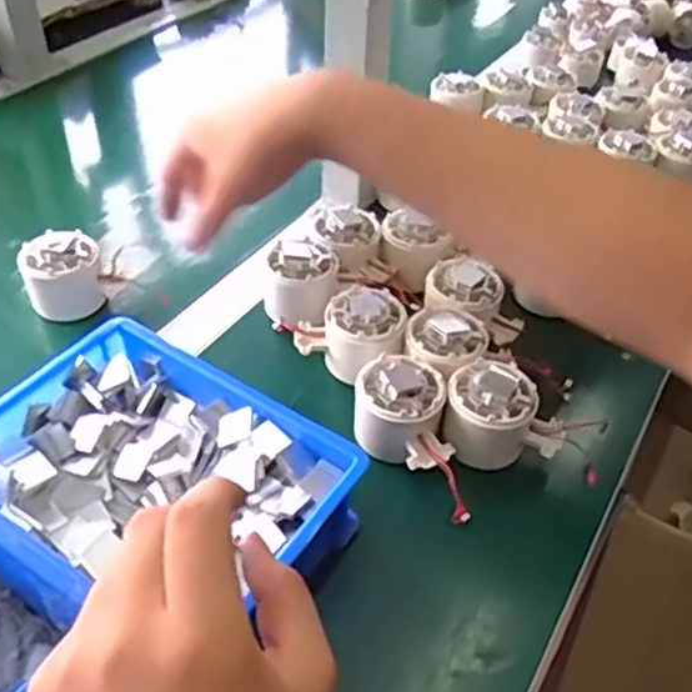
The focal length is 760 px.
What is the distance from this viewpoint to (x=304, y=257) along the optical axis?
56.0 centimetres

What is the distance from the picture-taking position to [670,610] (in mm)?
521

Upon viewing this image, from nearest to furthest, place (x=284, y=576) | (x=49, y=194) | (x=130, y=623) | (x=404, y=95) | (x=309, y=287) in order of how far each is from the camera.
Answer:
(x=130, y=623)
(x=284, y=576)
(x=404, y=95)
(x=309, y=287)
(x=49, y=194)

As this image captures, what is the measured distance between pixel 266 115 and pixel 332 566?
0.26 metres

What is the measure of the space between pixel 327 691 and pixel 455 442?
22.4cm

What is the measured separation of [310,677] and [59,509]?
195mm

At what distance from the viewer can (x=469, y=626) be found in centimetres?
42.1

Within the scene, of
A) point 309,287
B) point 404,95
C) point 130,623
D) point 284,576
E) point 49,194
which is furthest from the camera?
point 49,194

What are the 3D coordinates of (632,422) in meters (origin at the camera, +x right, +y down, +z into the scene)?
(0.197, 0.053, 0.519)

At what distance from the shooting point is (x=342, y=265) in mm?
587

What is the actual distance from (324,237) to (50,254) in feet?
0.66

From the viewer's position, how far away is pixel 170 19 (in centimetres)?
102.7

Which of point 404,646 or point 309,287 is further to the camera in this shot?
point 309,287

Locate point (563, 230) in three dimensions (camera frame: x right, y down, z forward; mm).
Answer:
(119, -63, 411)

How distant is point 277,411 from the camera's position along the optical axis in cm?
44.0

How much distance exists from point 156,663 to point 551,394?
37.2 centimetres

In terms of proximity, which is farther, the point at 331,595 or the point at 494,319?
the point at 494,319

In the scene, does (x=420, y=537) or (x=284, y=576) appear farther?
(x=420, y=537)

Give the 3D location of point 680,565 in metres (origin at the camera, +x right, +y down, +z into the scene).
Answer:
(0.231, 0.151, 0.523)

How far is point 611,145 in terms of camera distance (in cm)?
72.0

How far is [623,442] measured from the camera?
0.53 metres

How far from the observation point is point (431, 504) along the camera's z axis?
0.47 m

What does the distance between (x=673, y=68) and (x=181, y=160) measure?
616mm
